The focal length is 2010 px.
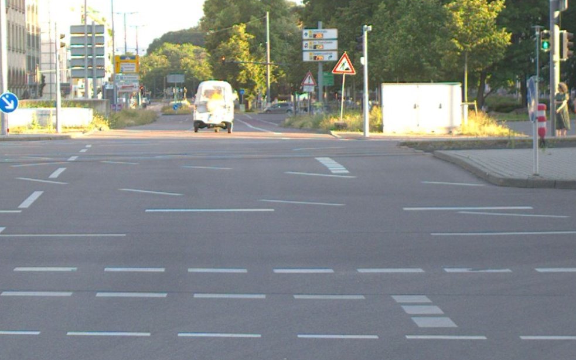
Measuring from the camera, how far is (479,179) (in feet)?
92.3

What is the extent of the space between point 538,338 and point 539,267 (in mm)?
4305

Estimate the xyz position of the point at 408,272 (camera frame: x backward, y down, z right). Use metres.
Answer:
(-16.52, 0.75, 0.98)

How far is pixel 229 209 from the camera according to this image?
23.1m

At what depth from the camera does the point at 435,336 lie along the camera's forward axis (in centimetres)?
1265

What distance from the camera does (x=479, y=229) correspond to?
2052 centimetres

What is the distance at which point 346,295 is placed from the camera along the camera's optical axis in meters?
15.0

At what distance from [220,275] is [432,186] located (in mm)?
10999

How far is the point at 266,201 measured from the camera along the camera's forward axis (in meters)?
24.5

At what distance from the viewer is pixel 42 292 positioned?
1493 centimetres

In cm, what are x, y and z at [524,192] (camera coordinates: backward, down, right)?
(-2564, 15, 300)

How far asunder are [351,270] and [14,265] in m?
2.82

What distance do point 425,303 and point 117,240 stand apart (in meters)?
5.34

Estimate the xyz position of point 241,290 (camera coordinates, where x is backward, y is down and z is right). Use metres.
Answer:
(-15.19, 0.83, -0.35)

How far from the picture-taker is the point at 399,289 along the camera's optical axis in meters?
15.3

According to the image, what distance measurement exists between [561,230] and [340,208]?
12.2 ft

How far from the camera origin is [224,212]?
22.8m
